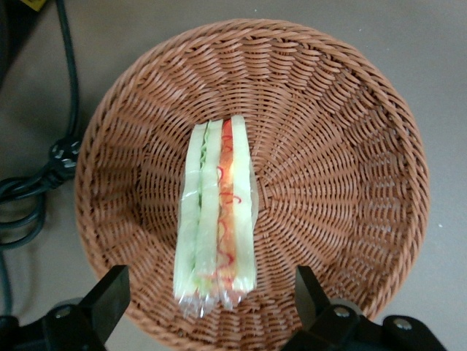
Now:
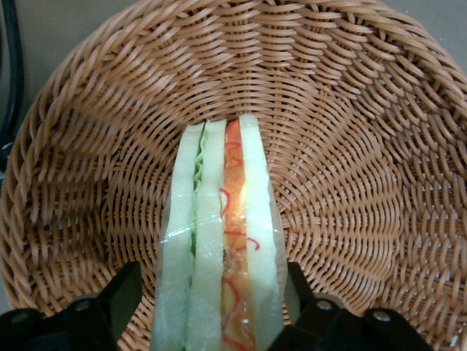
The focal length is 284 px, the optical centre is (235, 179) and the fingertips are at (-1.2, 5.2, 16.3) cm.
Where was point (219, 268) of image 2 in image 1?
[215, 213]
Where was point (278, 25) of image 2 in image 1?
[256, 52]
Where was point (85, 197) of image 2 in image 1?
[125, 178]
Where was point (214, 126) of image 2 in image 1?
[214, 125]
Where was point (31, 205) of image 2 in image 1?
[93, 182]
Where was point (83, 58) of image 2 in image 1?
[125, 84]
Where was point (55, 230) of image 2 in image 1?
[108, 200]
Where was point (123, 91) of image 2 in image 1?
[150, 102]
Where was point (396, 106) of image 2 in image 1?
[347, 104]
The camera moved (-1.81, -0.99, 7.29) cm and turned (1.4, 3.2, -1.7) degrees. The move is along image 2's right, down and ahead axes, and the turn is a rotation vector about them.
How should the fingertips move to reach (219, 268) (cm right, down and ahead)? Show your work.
Match in image 1: (215, 213)
Lens distortion: small
Corrected for the turn = (215, 213) rotated by (-1.4, -3.2, 1.7) degrees = (198, 219)
Parallax in y = 219 − 268 = -49 px
Pixels from centre = 219 − 179 = 40 px
Depth = (focal length × move down − pixels from centre × move ahead) ÷ parallax = (284 × (-0.99) − 40 × 7.29) ÷ (-49) = (-281.16 − 291.6) ÷ (-49) = -572.76 ÷ (-49) = 11.7 cm
Right of the camera = (x − centre x) × depth ÷ focal length = (219 − 235) × 11.7 ÷ 284 = -0.7 cm
Down from the camera = (y − centre y) × depth ÷ focal length = (268 − 179) × 11.7 ÷ 284 = 3.7 cm
From the fingertips = (right, down, depth) − fingertips = (-0.7, 3.7, 11.7) − (-1.2, 5.2, 16.3) = (0.5, -1.5, -4.6) cm
Would the fingertips close on that exact spot? no
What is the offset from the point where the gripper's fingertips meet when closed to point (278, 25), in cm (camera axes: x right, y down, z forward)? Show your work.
Match in image 1: (256, 52)
Lens distortion: small
Corrected for the turn = (256, 52) rotated by (-1.4, -3.2, 1.7) degrees = (244, 61)
Parallax in y = 61 − 25 = 36 px
Pixels from centre = 61 − 179 = -118 px
Depth = (focal length × move down − pixels from centre × move ahead) ÷ parallax = (284 × (-0.99) − (-118) × 7.29) ÷ 36 = (-281.16 − (-860.22)) ÷ 36 = 579.06 ÷ 36 = 16.1 cm
Right of the camera = (x − centre x) × depth ÷ focal length = (278 − 235) × 16.1 ÷ 284 = 2.4 cm
Down from the camera = (y − centre y) × depth ÷ focal length = (25 − 179) × 16.1 ÷ 284 = -8.7 cm
From the fingertips = (right, down, depth) − fingertips = (2.4, -8.7, 16.1) − (-1.2, 5.2, 16.3) = (3.6, -13.9, -0.2) cm
Would the fingertips close on that exact spot? no
